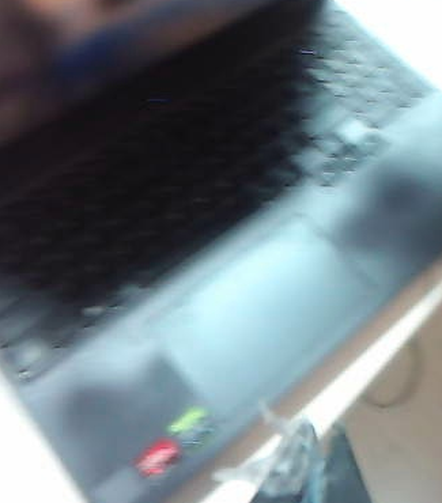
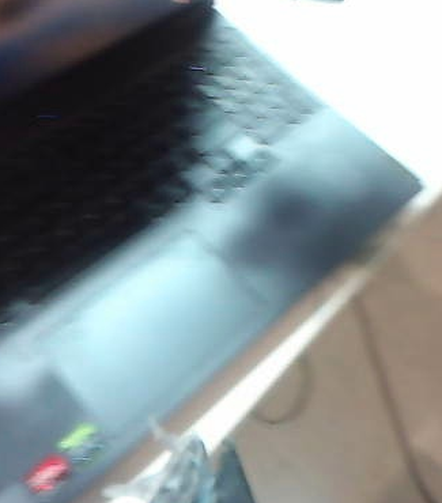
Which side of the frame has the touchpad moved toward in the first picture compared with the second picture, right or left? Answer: Right.
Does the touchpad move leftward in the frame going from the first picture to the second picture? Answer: Yes.
